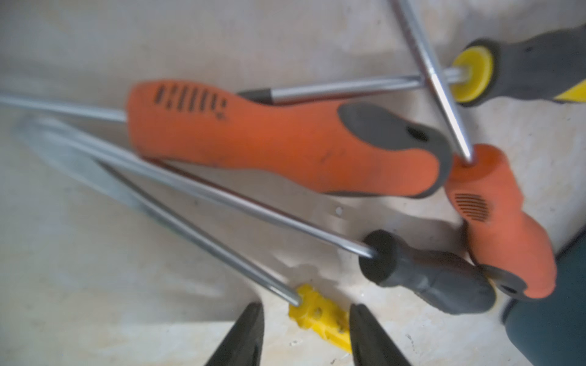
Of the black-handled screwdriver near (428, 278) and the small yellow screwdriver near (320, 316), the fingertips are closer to the small yellow screwdriver.
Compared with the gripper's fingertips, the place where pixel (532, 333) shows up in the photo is lower.
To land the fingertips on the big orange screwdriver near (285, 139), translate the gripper 0.1 inches left, 3.0 inches up and 0.5 inches back.
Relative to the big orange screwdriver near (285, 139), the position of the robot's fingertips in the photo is lower.
